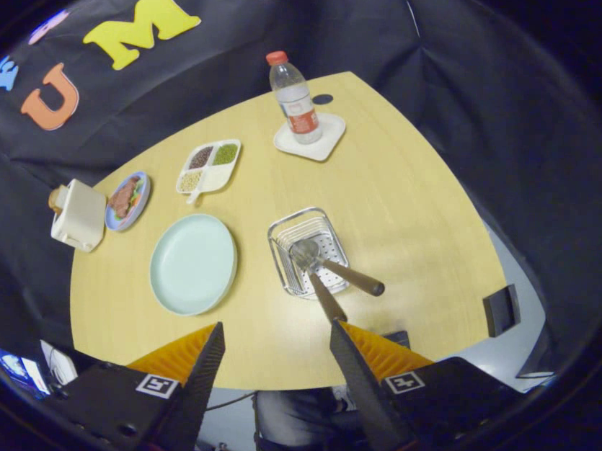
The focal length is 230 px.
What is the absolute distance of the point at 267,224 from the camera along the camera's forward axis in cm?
39.3

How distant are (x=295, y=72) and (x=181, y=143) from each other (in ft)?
1.591

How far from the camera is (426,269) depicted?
28.9 cm

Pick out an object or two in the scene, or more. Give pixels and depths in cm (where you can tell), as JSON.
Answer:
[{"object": "tabletop", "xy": [405, 199], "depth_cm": 34.6}, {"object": "pale-green round plate", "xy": [192, 265], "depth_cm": 38.7}, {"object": "wire cutlery holder", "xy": [290, 230]}]

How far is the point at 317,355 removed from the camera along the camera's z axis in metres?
0.274

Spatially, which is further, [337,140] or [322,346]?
[337,140]

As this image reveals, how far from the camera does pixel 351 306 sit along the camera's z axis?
0.295 m

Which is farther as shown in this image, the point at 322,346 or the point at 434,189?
the point at 434,189

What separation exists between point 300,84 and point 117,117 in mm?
771

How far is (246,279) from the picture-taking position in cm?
35.6

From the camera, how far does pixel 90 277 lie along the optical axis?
1.536 ft

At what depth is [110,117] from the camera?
561mm

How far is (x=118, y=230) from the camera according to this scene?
1.591ft

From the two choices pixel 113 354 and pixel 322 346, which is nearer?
pixel 322 346

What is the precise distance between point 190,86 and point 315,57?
17.90 inches

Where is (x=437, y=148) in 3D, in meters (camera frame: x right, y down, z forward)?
(0.654, -0.410, 0.897)

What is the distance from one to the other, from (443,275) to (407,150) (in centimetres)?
26.4

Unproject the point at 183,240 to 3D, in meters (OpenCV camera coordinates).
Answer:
(-0.231, 0.035, 0.417)
